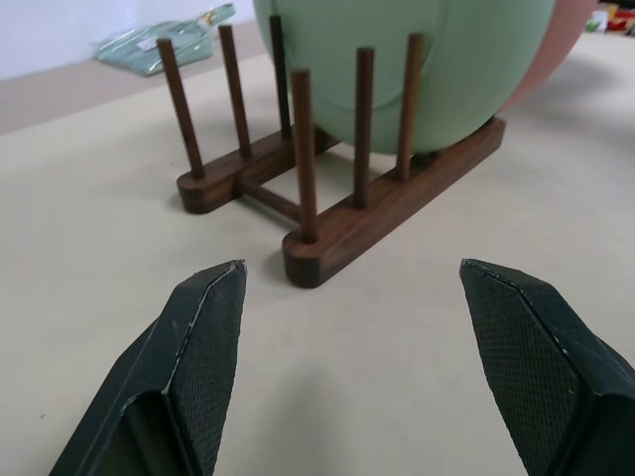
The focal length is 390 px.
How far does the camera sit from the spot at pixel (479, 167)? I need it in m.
~0.278 metres
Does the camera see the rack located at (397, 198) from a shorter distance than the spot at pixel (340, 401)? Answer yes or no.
no
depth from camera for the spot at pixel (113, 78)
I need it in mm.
~484 millimetres
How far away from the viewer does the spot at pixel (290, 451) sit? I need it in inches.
~4.9 inches
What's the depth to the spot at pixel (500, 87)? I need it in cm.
~19.9 centimetres
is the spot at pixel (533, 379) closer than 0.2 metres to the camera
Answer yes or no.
yes
